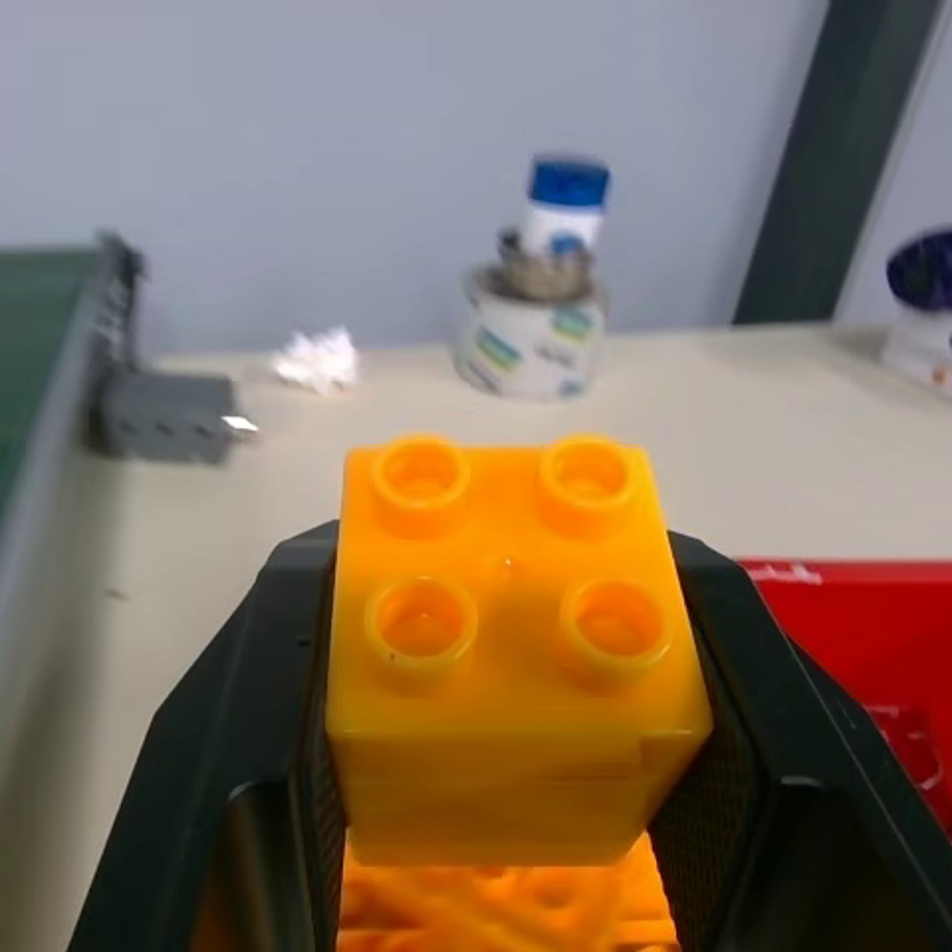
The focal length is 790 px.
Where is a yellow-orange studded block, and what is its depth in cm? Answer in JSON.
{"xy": [518, 713], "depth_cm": 6.3}
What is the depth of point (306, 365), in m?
0.482
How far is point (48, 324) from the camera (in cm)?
37.0
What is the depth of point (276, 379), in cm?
48.7
